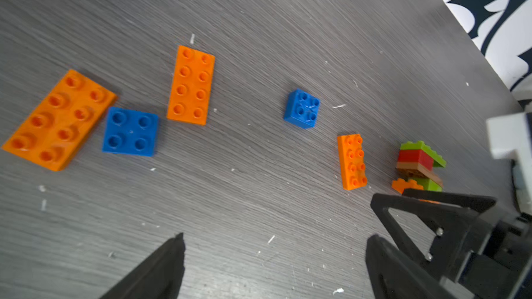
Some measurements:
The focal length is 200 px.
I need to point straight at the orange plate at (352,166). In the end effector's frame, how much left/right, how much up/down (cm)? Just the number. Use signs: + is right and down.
(10.0, 5.1)
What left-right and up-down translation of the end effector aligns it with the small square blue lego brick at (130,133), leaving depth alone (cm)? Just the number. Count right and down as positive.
(-10.7, -2.4)
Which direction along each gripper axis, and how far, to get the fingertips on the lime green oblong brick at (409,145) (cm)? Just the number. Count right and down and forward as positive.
(20.4, 5.4, 19.6)
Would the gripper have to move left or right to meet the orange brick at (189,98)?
left
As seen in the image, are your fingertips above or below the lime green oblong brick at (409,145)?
below
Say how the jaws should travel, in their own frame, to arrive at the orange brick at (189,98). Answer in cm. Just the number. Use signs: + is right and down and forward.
(-7.4, -3.8, 11.1)
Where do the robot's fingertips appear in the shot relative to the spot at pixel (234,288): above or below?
above
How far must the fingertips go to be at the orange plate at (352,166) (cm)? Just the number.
18.1
